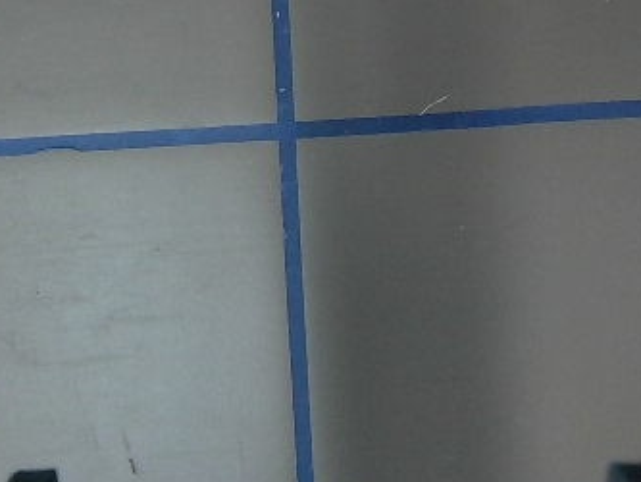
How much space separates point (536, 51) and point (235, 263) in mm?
211

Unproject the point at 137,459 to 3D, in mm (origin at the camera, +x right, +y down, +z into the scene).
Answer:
(-110, 130, 540)

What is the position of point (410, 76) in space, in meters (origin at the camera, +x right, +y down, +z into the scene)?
(0.052, -0.094, 0.509)

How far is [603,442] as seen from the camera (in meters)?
0.55

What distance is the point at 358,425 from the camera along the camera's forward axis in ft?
1.78

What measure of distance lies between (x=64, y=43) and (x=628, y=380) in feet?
1.26

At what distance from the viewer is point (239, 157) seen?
51.2 cm

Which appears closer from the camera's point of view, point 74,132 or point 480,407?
point 74,132

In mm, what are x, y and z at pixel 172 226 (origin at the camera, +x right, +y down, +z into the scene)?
(-87, -8, 517)

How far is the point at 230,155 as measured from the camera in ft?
1.68

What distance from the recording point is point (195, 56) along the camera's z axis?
0.50m

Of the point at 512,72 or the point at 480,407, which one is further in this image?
the point at 480,407

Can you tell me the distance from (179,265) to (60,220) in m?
0.07

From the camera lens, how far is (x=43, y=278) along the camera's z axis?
1.698 ft

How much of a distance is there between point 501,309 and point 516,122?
0.11 meters

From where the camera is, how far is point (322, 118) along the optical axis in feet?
1.68

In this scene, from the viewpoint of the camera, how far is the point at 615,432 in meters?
0.55

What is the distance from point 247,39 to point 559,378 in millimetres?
270

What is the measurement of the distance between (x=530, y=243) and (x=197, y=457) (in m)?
0.23

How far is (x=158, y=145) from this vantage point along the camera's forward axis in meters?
0.51
